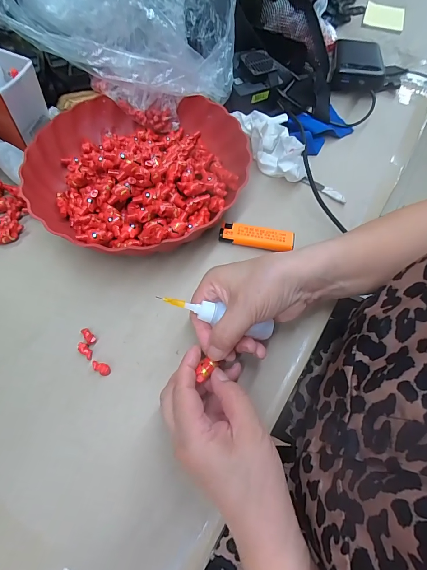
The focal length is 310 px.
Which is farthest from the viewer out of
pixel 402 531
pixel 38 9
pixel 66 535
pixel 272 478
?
pixel 38 9

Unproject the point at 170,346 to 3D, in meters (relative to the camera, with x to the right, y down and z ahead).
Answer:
(-0.040, 0.057, 0.294)

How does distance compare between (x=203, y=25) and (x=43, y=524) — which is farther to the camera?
(x=203, y=25)

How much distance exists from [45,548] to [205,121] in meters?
0.45

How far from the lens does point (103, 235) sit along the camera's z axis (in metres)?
0.32

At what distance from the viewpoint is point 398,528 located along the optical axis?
0.15 m

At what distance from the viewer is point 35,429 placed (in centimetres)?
26.1

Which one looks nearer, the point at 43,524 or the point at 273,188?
the point at 43,524

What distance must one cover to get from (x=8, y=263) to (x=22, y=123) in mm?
198

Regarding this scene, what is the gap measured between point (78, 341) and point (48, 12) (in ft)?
1.22

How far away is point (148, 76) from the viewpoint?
0.36 m

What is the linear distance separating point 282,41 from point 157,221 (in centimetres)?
38.1

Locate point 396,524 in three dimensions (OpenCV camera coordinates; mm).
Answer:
(85, 111, 149)

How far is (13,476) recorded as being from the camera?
246mm

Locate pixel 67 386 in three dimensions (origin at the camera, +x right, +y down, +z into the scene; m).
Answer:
(-0.129, 0.089, 0.279)

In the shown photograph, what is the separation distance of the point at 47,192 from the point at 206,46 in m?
0.30

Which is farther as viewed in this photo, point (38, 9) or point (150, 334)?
point (38, 9)

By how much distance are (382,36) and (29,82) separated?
2.137 feet

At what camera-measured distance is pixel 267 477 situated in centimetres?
20.7

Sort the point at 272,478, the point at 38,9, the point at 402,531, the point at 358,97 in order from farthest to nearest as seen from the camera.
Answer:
the point at 358,97 > the point at 38,9 > the point at 272,478 > the point at 402,531

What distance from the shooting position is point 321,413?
9.30 inches

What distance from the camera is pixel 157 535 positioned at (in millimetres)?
236

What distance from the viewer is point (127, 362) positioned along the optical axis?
0.948 ft
